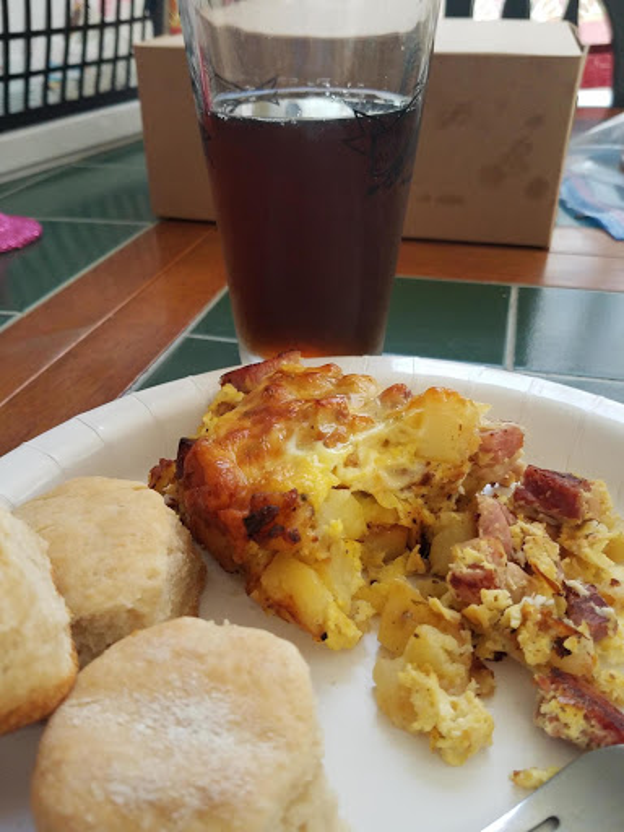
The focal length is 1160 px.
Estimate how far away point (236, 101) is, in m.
0.416
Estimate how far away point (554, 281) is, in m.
0.590
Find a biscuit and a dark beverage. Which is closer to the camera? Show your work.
Biscuit: pixel (116, 558), depth ~ 34.2 cm
Dark beverage: pixel (312, 213), depth ~ 41.4 cm
Comparison: 34.2 < 41.4
Answer: biscuit
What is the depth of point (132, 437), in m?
0.417
